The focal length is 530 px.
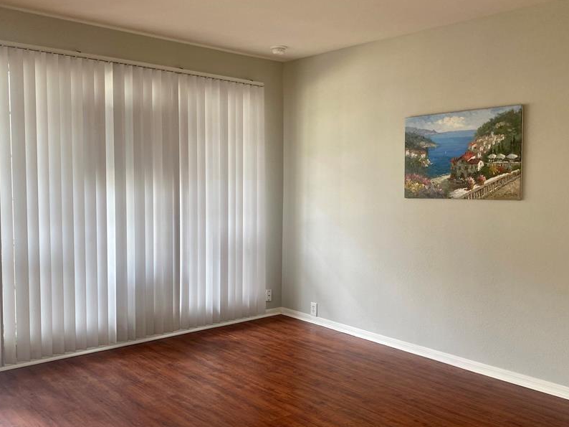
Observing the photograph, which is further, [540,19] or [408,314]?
[408,314]

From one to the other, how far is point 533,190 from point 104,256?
11.0 ft

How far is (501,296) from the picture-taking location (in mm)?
3959

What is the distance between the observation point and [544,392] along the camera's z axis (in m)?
3.69

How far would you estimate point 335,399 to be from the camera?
3.55m

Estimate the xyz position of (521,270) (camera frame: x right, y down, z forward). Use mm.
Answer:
(1720, 411, 3841)

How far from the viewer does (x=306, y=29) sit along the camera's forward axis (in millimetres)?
4453

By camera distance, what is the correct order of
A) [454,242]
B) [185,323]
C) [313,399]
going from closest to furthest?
[313,399]
[454,242]
[185,323]

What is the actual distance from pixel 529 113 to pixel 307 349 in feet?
8.44

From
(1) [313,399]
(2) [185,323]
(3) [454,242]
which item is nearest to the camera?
(1) [313,399]

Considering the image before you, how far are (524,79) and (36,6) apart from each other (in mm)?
3583

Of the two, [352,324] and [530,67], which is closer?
[530,67]

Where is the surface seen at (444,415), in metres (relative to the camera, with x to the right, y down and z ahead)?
(1.00, 1.27, 3.30)

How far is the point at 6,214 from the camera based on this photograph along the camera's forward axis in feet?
13.0

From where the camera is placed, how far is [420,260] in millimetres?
4505

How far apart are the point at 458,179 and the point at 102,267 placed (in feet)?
9.73

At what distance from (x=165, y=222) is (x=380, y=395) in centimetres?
240

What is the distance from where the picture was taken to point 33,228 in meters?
4.06

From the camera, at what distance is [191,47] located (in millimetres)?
5025

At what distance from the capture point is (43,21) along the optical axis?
13.7ft

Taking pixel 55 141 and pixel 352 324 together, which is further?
pixel 352 324

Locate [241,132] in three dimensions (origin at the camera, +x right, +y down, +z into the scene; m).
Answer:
(-0.42, -0.81, 5.36)

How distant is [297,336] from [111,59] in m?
2.92
